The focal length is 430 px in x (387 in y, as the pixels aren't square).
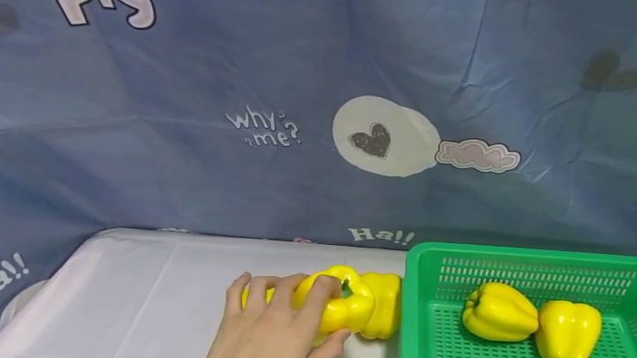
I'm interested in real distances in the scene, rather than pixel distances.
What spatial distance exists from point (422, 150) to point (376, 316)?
0.757 ft

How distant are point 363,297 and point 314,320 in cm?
7.8

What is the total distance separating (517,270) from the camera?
0.568 m

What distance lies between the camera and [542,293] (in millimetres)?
536

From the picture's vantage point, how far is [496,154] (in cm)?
45.2

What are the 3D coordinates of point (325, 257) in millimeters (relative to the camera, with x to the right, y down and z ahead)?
(12, 141, 679)

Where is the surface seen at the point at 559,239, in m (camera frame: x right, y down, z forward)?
(0.344, 0.094, 0.569)

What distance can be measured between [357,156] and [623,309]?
42.8 centimetres

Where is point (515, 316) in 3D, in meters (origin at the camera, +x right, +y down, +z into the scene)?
(0.244, 0.187, 0.487)

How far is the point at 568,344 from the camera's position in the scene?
44.7cm

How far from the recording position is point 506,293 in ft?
1.632

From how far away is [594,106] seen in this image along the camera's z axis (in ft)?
1.409

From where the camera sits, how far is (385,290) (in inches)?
20.58

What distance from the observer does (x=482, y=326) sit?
49.9 cm

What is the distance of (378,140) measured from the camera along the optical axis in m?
0.495

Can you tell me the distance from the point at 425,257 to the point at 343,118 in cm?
21.4

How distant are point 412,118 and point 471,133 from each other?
63mm

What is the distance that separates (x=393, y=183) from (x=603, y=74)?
261mm
